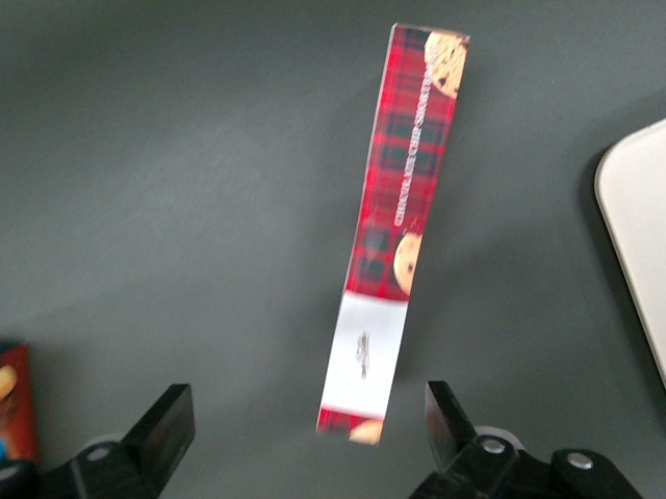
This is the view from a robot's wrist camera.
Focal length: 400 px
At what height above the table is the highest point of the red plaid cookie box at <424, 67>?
0.095 m

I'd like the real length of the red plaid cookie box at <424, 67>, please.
0.228 m

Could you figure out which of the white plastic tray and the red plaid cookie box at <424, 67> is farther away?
the white plastic tray

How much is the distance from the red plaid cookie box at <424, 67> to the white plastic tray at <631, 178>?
0.195 m

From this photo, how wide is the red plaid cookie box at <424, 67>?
0.034 m

